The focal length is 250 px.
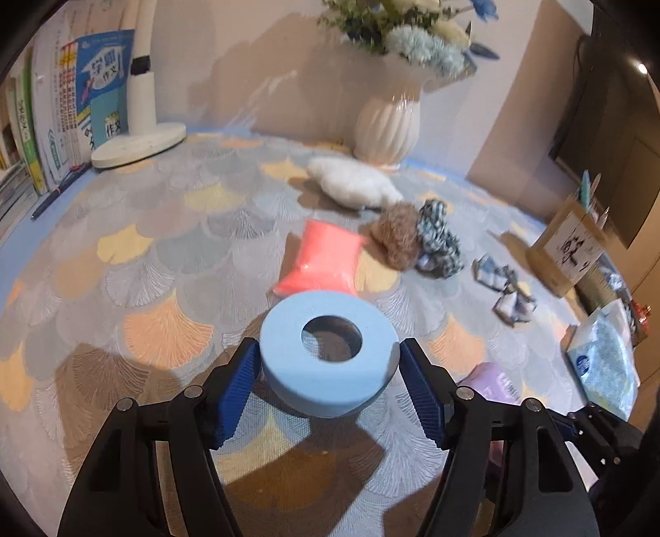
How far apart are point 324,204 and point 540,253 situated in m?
0.30

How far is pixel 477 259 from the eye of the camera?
0.783 ft

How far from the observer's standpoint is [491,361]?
15.4 centimetres

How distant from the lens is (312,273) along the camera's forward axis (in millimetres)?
147

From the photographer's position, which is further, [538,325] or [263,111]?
[263,111]

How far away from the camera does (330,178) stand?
20.3cm

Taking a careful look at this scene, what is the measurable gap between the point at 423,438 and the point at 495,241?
0.28 meters

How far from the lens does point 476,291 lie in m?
0.20

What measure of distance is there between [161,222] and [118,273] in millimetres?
57

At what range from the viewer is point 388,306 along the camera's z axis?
16.8cm

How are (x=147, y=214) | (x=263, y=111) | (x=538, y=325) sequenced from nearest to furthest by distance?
(x=147, y=214), (x=538, y=325), (x=263, y=111)

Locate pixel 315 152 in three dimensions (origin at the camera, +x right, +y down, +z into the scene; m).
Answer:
(-0.016, -0.164, 0.308)

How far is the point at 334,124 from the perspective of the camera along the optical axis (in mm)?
363

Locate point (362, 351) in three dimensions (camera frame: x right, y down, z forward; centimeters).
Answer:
(1.6, 3.4, 11.0)

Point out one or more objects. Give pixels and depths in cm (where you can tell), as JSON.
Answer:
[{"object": "white vase", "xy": [388, 128], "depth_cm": 28.1}, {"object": "pink pouch", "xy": [322, 260], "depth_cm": 15.2}, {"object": "brown pompom", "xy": [398, 236], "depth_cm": 18.1}, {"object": "light blue foam ring", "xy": [285, 343]}]

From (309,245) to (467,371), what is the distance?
0.14m

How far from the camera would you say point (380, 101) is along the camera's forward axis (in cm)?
27.0

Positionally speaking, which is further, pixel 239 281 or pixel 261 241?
pixel 261 241
